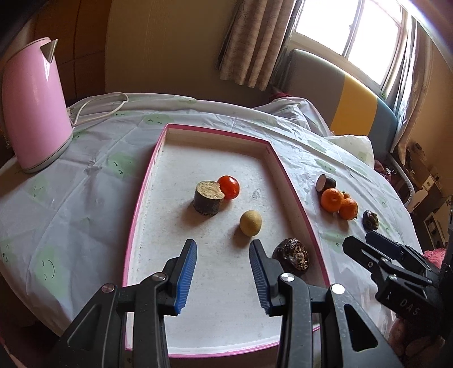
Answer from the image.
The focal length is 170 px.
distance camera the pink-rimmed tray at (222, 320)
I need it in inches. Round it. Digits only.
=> 5
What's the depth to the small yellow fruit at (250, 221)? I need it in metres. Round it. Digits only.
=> 0.18
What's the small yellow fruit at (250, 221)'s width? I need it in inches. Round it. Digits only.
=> 1
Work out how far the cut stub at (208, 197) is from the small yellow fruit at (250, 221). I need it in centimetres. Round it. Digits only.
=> 5
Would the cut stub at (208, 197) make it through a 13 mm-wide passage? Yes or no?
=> no
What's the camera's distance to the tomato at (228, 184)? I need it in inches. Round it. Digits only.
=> 8
